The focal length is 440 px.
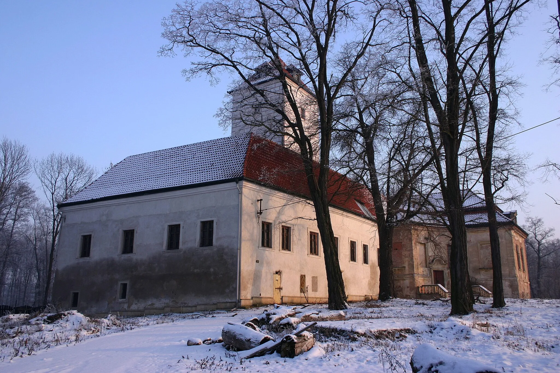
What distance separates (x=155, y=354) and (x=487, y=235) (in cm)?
3555

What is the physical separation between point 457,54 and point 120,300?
794 inches

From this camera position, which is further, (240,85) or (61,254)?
(61,254)

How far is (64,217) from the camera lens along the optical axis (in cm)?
2786

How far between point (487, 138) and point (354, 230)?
14.5 metres

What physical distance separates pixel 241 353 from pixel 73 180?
37.5 m

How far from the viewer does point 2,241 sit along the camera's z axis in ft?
144

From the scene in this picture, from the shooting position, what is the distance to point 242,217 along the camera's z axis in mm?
21594

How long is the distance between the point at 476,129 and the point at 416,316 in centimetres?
812

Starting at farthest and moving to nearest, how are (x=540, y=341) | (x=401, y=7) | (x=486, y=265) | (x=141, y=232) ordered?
1. (x=486, y=265)
2. (x=141, y=232)
3. (x=401, y=7)
4. (x=540, y=341)

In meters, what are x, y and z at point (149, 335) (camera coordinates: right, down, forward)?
(-3.47, 3.96, 11.66)

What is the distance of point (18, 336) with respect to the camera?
11.4 m

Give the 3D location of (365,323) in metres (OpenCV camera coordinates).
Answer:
(2.18, 3.51, 11.20)

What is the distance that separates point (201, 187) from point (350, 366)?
54.3 ft

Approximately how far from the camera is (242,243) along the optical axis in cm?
2127

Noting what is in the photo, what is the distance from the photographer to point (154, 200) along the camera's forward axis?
80.3ft

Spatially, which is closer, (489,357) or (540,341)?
(489,357)

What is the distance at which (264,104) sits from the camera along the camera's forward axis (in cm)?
2034

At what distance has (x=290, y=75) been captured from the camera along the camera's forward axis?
81.9 ft

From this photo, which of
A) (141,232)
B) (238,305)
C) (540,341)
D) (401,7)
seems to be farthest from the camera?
(141,232)

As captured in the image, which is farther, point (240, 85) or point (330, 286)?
point (240, 85)

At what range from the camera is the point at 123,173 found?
28.5 metres

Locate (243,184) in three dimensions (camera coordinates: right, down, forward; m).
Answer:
(-1.83, -0.12, 21.80)
